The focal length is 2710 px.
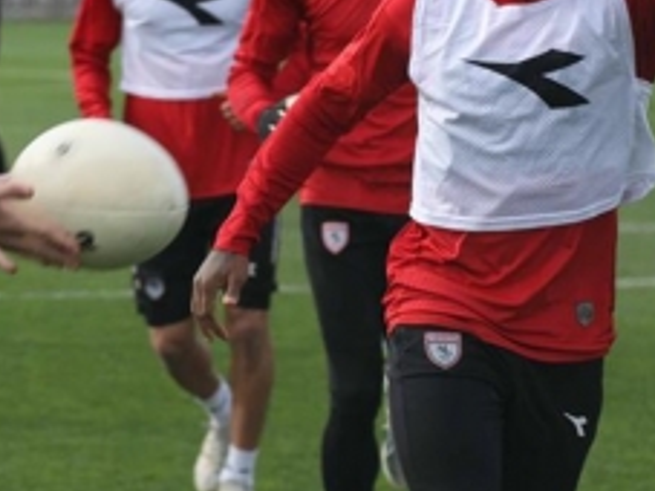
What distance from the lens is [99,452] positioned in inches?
422

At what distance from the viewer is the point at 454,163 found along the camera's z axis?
616 centimetres

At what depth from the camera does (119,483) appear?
10.1 meters

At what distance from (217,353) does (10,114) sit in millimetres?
15310

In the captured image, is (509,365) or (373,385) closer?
(509,365)

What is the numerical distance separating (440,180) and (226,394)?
4085 millimetres

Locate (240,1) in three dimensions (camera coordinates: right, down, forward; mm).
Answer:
(-323, -911, 10104)

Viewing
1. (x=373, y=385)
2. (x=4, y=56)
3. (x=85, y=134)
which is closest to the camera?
(x=85, y=134)

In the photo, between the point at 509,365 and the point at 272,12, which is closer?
the point at 509,365

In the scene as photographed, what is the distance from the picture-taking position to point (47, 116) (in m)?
27.8

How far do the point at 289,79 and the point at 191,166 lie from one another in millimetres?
1314

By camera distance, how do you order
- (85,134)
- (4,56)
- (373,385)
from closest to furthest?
(85,134) → (373,385) → (4,56)

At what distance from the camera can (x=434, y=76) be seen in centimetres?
617

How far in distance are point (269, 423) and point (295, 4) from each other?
3.33m

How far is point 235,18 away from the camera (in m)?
10.1

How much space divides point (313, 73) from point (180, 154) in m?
1.57

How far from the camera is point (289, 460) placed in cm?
1063

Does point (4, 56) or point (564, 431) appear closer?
point (564, 431)

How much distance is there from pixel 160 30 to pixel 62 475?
5.64 ft

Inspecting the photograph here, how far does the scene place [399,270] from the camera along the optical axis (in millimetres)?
6326

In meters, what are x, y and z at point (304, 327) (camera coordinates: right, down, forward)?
(-0.12, 0.43, 14.20)

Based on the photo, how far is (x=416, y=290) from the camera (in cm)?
620

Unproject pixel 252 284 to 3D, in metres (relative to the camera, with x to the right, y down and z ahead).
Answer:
(-0.27, 0.14, 9.62)
